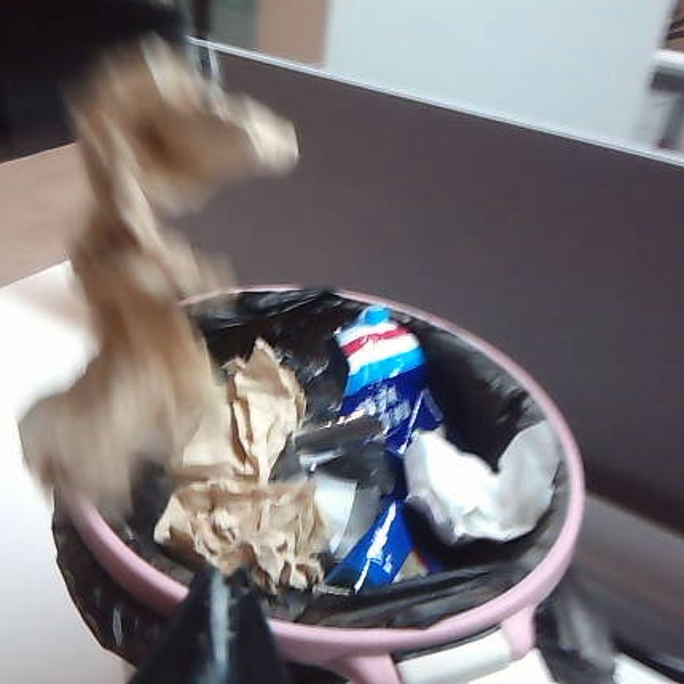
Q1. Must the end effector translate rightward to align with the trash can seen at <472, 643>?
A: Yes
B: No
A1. A

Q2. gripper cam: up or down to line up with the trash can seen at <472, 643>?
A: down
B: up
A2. A

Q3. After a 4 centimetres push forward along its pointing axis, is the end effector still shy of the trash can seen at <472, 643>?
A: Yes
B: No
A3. A

